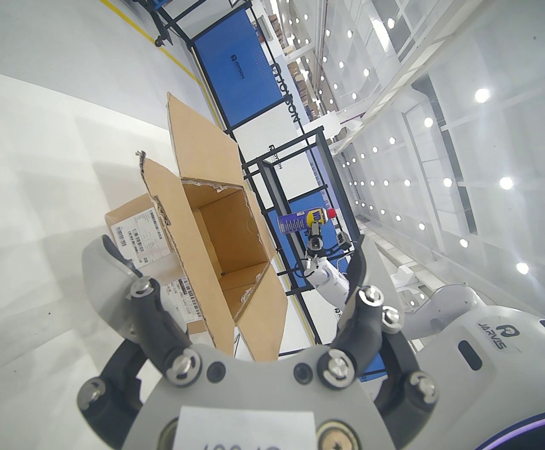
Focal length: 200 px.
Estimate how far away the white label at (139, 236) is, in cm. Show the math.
True size ≈ 7.7 cm
Edges: (131, 217), (151, 261)
Size in pixels = sqrt((151 - 131)^2 + (261 - 217)^2) = 48 px
Distance = focal length * true size / size in pixels = 200 * 7.7 / 48 = 32.1 cm
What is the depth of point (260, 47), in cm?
287.5
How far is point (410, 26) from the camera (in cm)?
315.6
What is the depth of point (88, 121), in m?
0.358
